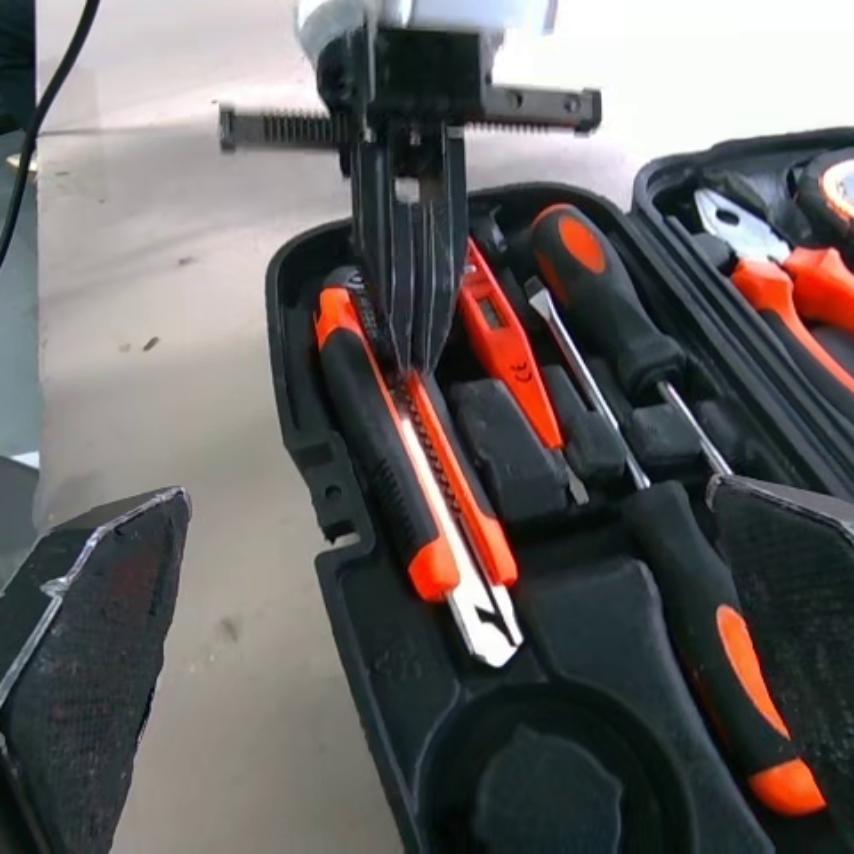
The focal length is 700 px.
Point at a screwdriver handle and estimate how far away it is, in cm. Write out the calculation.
Pixel: (580, 265)
Opposite edges: (570, 322), (631, 281)
Apparent size = sqrt((631 - 570)**2 + (322 - 281)**2) = 73 px
Physical size ~ 2.5 cm
Depth = focal length * physical size / apparent size = 700 * 2.5 / 73 = 24.0 cm
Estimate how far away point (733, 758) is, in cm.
16.0
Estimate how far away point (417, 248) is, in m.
0.215
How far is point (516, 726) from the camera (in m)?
0.165
